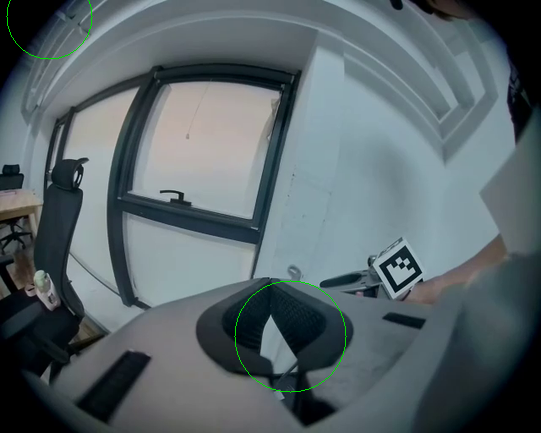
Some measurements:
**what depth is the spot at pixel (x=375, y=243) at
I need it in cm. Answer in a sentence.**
The distance between the lens and the spot at pixel (x=375, y=243) is 37.6 centimeters.

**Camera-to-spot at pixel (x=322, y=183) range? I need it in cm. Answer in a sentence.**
The spot at pixel (x=322, y=183) sits 28.4 centimeters from the camera.

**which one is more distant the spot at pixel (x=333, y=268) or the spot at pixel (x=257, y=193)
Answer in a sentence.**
As for the spot at pixel (x=333, y=268) and the spot at pixel (x=257, y=193), the farther away is the spot at pixel (x=257, y=193).

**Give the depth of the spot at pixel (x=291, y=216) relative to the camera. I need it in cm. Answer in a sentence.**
The range from the camera to the spot at pixel (x=291, y=216) is 28.6 centimeters.

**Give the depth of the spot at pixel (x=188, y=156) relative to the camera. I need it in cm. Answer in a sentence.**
In camera coordinates, the spot at pixel (x=188, y=156) has a depth of 55.7 centimeters.

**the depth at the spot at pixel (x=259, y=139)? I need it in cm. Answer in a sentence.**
The spot at pixel (x=259, y=139) is at a depth of 58.3 centimeters.

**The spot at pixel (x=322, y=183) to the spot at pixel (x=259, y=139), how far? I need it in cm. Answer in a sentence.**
The vector from the spot at pixel (x=322, y=183) to the spot at pixel (x=259, y=139) has a length of 46.4 centimeters.

